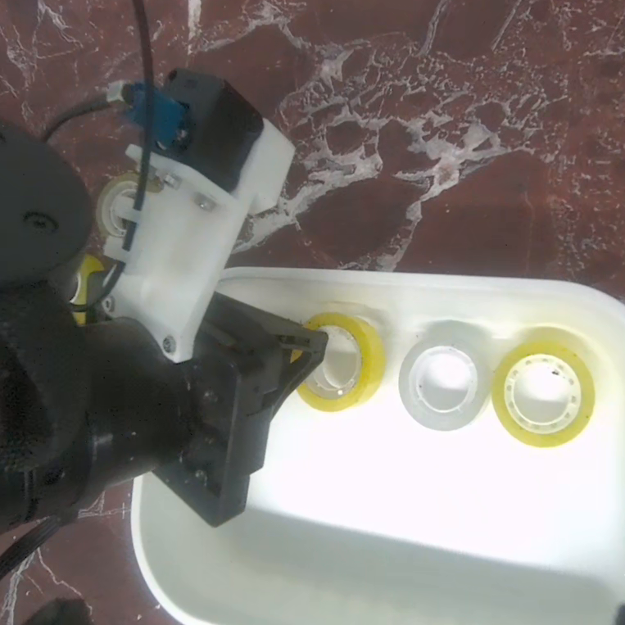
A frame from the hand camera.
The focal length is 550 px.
The physical width of the tape roll at 543,383 comes out to 49 millimetres.
